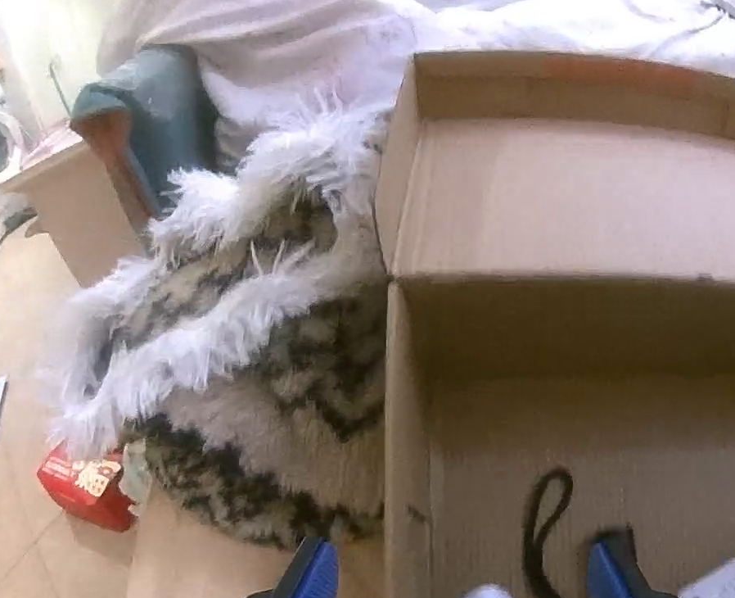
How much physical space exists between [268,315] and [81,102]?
31.3cm

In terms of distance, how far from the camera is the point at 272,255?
27.8cm

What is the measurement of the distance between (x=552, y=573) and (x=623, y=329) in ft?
0.419

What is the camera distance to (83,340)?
0.328 meters

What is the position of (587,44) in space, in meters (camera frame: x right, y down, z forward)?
(0.354, -0.475, 0.759)

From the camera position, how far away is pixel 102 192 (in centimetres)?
70.7

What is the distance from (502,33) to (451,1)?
10.10 inches

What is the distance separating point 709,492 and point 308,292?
24.0cm

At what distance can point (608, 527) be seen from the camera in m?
0.217

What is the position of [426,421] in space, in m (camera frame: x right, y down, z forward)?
(0.029, 0.061, 0.245)

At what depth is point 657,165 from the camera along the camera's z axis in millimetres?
243

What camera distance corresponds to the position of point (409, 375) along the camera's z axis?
0.208 meters

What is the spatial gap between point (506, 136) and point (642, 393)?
16.9cm

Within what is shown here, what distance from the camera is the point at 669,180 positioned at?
0.749 ft

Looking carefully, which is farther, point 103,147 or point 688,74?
point 103,147

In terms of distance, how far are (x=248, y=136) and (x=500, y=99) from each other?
0.259m

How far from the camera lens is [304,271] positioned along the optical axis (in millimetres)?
260

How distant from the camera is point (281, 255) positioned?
10.78 inches

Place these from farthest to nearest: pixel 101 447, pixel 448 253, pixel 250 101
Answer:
pixel 250 101 > pixel 101 447 > pixel 448 253

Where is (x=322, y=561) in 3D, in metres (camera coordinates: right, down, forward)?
(-0.012, 0.058, 0.103)

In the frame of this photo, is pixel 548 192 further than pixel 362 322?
No

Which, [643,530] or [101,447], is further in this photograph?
[101,447]

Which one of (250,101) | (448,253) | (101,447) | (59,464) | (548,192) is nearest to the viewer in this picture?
(448,253)
